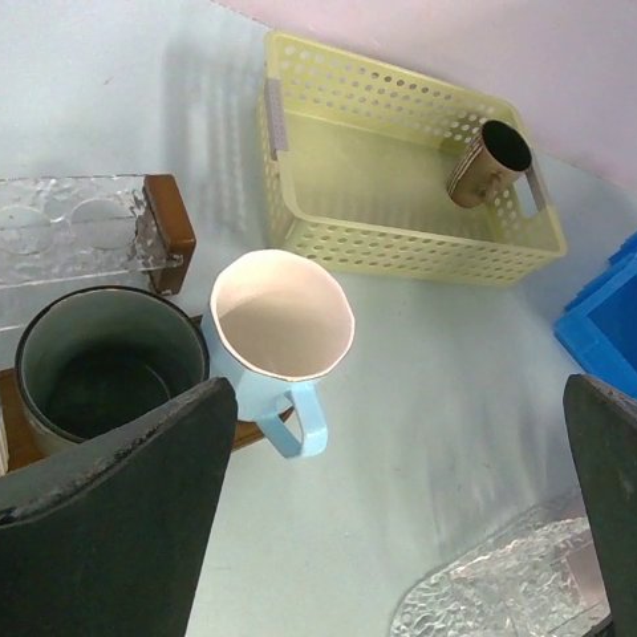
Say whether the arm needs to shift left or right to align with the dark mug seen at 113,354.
left
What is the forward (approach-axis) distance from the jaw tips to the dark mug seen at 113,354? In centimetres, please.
roughly 13.0 cm
